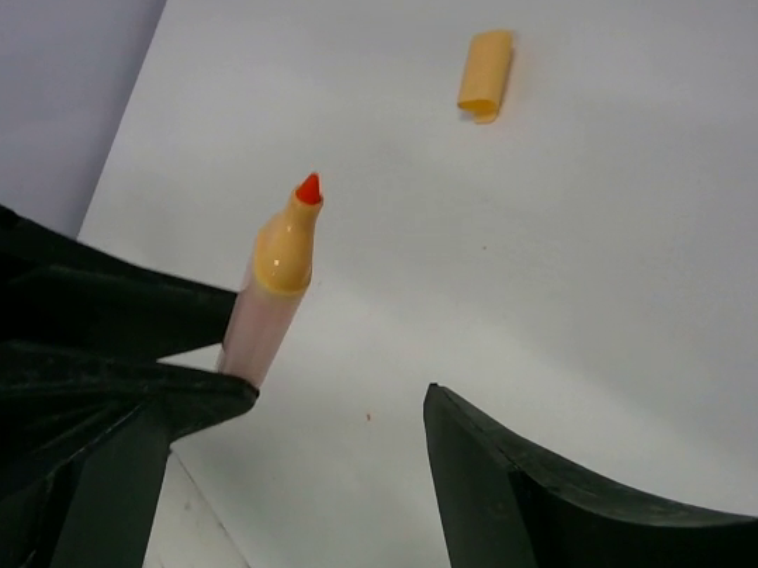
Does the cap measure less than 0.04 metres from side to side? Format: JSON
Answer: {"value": true}
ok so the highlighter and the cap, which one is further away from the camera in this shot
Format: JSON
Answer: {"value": "cap"}
